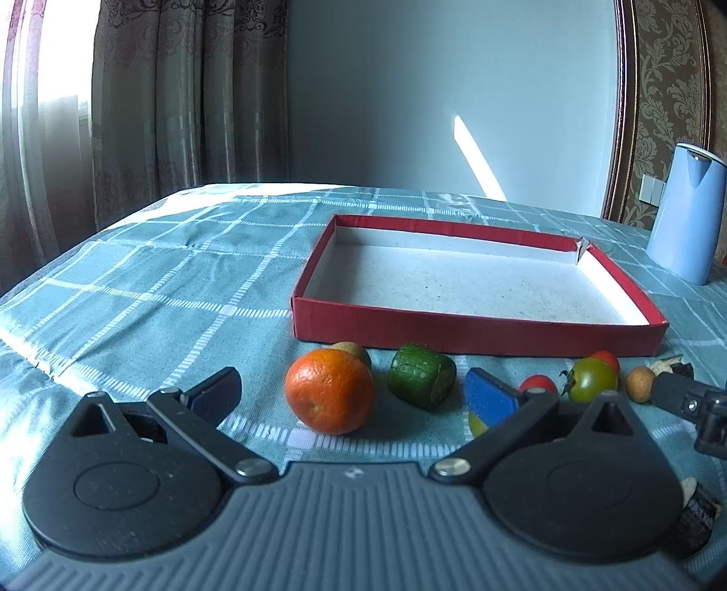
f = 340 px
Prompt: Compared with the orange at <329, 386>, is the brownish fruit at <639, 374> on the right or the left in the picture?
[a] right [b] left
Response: a

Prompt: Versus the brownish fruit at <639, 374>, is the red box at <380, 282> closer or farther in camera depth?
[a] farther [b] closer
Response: a

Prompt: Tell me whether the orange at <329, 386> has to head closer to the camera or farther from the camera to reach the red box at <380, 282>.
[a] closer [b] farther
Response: b

